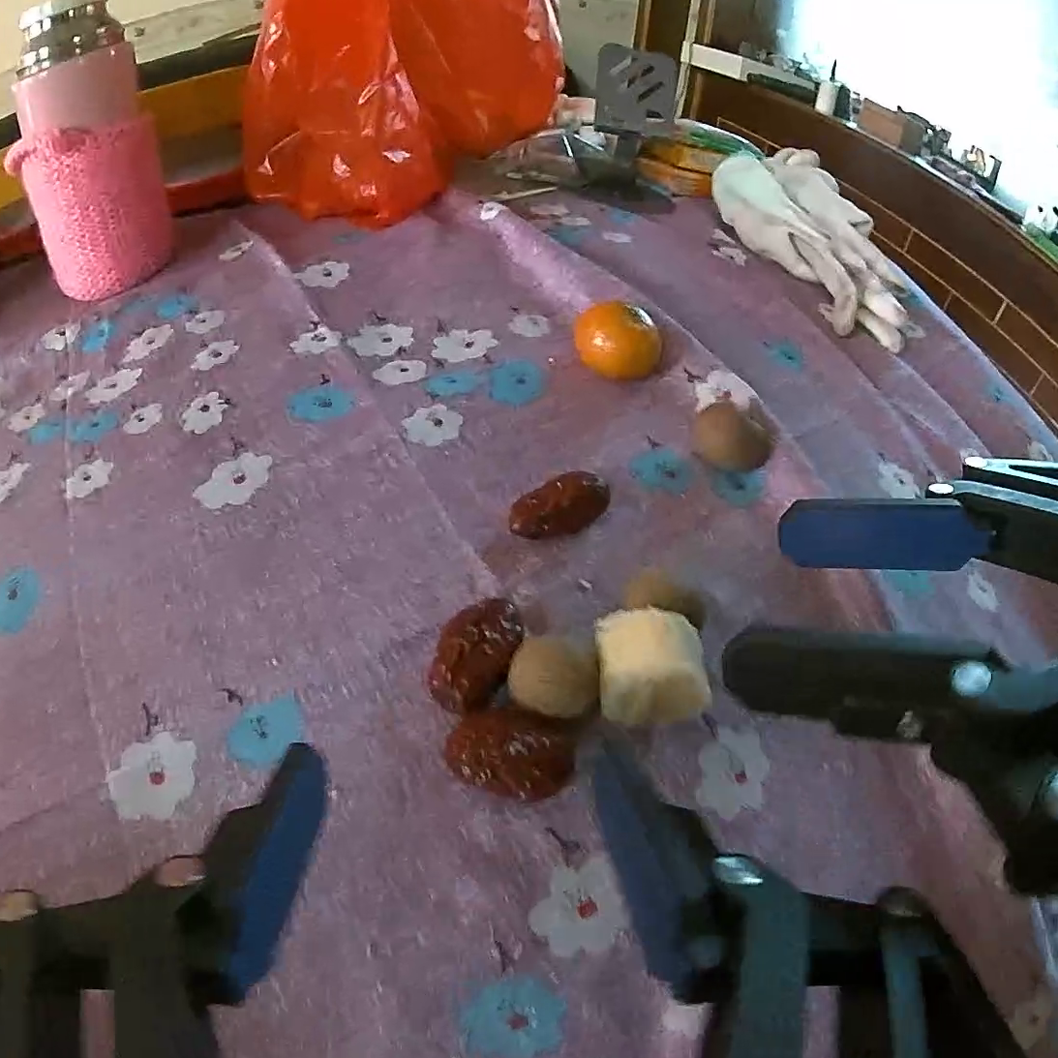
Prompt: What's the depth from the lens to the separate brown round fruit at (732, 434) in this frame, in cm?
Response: 18.1 cm

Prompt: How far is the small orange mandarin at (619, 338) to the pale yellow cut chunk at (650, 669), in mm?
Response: 142 mm

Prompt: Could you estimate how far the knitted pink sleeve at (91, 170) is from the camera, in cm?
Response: 19.6 cm

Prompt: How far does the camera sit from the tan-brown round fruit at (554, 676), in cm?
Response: 13.0 cm

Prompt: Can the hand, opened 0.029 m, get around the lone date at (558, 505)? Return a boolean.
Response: true

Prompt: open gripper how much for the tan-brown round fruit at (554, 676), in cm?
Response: 2.0 cm

